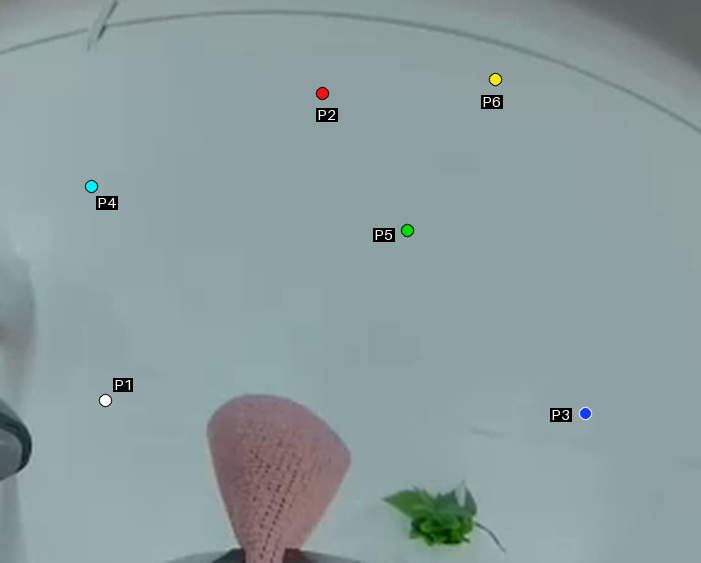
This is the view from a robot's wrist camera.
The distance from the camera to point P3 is 752 millimetres.
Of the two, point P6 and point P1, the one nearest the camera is point P1.
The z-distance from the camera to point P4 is 822 millimetres.
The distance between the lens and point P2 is 934 millimetres.
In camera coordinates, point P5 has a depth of 842 millimetres.
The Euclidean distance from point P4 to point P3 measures 1318 millimetres.
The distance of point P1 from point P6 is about 1291 millimetres.
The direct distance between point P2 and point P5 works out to 423 millimetres.
